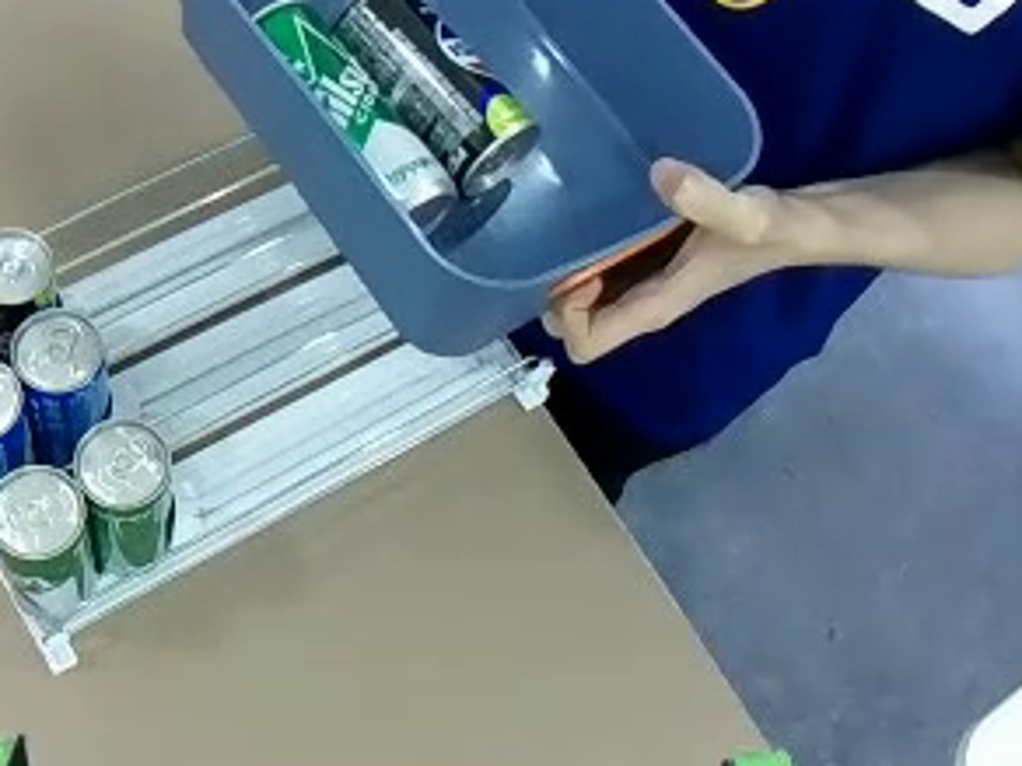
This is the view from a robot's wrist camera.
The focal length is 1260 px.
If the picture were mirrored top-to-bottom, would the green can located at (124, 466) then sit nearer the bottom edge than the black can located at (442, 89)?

no

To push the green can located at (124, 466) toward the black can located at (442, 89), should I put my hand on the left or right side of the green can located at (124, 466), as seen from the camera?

left

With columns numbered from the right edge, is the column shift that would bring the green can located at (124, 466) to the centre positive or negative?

negative

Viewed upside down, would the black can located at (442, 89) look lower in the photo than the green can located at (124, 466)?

yes

